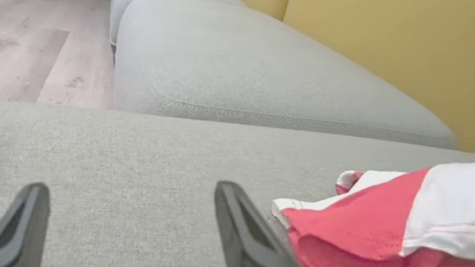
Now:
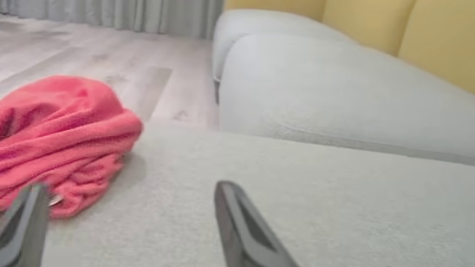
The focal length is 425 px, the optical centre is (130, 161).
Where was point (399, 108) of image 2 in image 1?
[280, 76]
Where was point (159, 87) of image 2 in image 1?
[54, 52]
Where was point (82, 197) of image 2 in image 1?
out of view
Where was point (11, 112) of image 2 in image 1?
out of view
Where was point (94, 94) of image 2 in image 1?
out of view
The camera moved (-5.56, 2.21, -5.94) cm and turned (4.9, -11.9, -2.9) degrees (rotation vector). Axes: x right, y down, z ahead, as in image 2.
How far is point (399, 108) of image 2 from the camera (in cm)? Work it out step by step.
Match in image 1: (280, 76)
Lens distortion: small
Corrected for the turn = (280, 76) rotated by (-4.9, 11.9, 2.9) degrees = (390, 117)
Shift in x = 390 - 399 = -9 px, too small to triangulate
Depth ~ 74.0 cm
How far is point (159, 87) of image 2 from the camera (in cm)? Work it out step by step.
Match in image 1: (54, 52)
Lens distortion: small
Corrected for the turn = (54, 52) rotated by (-4.9, 11.9, 2.9) degrees = (148, 90)
Shift in x = 148 - 159 = -11 px
Pixels from centre = 148 - 130 = 18 px
Depth = (focal length * move right - pixels from centre * move ahead) / shift = (425 * (-5.56) - 18 * (-5.94)) / (-11) = (-2363 - (-106.92)) / (-11) = -2256.08 / (-11) = 205.1 cm
